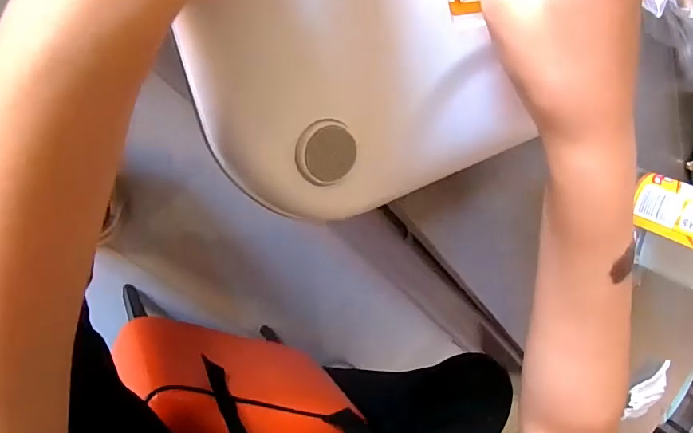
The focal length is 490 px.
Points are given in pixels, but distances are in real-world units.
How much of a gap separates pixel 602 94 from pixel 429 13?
7.4 centimetres

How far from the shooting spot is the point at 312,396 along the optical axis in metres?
0.501

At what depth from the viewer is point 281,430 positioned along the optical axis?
442 mm

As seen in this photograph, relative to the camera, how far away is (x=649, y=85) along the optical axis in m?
0.334

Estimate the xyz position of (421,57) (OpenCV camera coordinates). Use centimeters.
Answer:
(3.0, -6.3, 18.5)

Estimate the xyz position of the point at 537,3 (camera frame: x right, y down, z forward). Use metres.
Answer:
(0.066, -0.075, 0.149)

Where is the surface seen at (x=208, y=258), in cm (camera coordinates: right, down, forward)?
(-19.6, 5.8, 67.7)

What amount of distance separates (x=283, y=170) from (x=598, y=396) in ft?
0.663

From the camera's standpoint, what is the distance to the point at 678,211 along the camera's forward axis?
0.850 feet

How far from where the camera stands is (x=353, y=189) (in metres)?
0.185

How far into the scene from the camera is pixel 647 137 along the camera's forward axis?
1.177 ft

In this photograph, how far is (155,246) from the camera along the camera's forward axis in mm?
629

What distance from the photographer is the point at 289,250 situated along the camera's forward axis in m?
0.780

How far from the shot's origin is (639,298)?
40.7 centimetres
